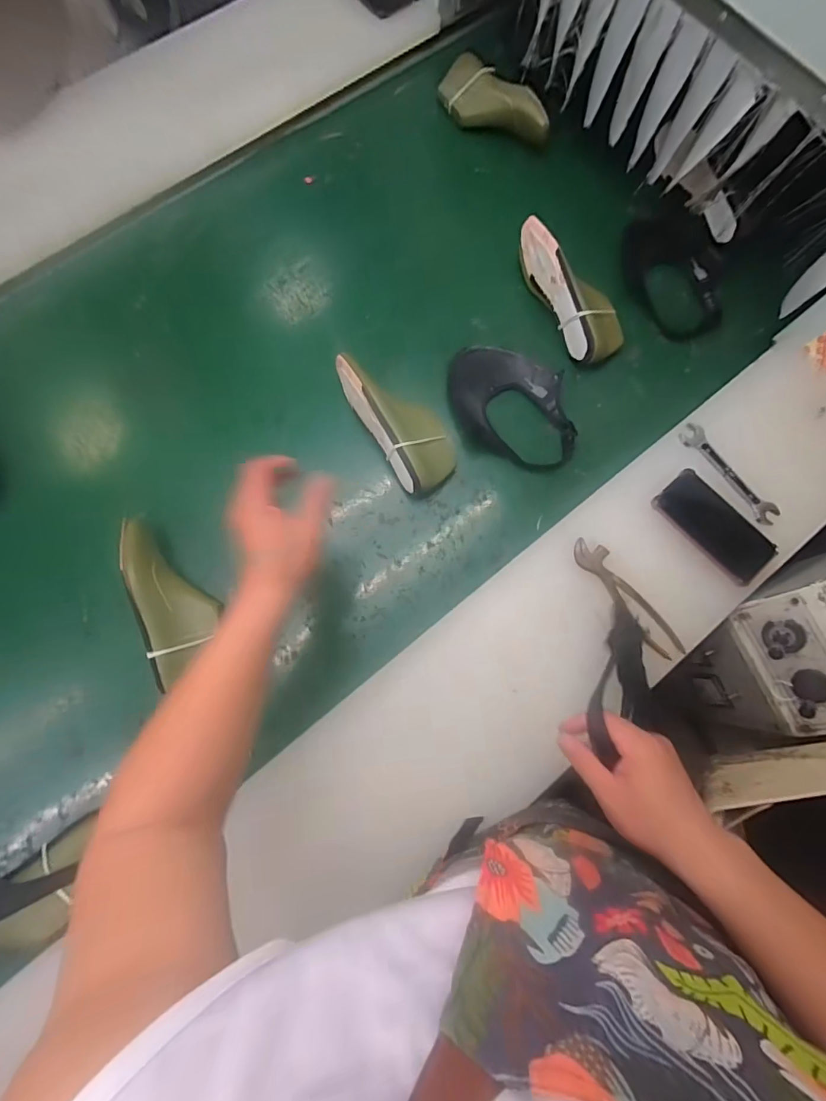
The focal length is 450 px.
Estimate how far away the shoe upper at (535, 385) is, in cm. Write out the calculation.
Opposite edges: (456, 423), (572, 423)
Physical span across the view ≈ 18.1 cm
Span in the image = 572 - 456 = 116 px
Depth = focal length × physical span / span in the image = 450 × 18.1 / 116 = 70.2 cm
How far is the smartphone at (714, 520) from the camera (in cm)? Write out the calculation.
Opposite edges: (669, 484), (762, 568)
Physical span across the view ≈ 17.3 cm
Span in the image = √((762 - 669)² + (568 - 484)²) = 125 px
Depth = focal length × physical span / span in the image = 450 × 17.3 / 125 = 62.3 cm
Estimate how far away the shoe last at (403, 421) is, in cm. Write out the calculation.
Opposite edges: (342, 354), (431, 493)
Physical span across the view ≈ 24.3 cm
Span in the image = √((431 - 342)² + (493 - 354)²) = 165 px
Depth = focal length × physical span / span in the image = 450 × 24.3 / 165 = 66.3 cm
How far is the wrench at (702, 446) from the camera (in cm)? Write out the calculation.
Opposite edges: (684, 427), (772, 519)
Physical span across the view ≈ 18.3 cm
Span in the image = √((772 - 684)² + (519 - 427)²) = 127 px
Depth = focal length × physical span / span in the image = 450 × 18.3 / 127 = 64.8 cm
